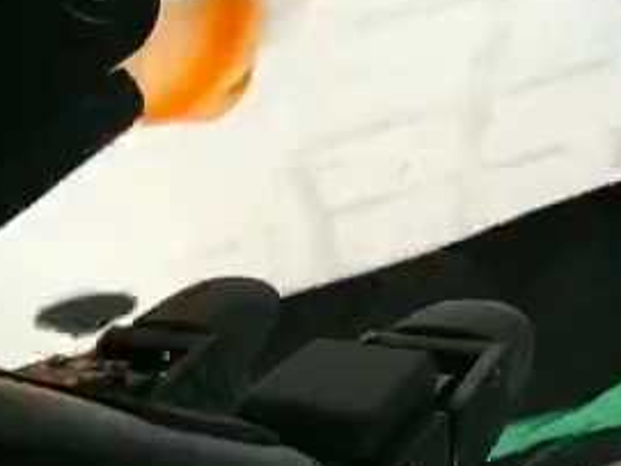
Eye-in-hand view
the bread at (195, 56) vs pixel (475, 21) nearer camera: bread at (195, 56)
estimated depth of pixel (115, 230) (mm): 453
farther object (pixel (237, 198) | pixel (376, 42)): pixel (237, 198)
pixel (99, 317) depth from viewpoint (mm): 567
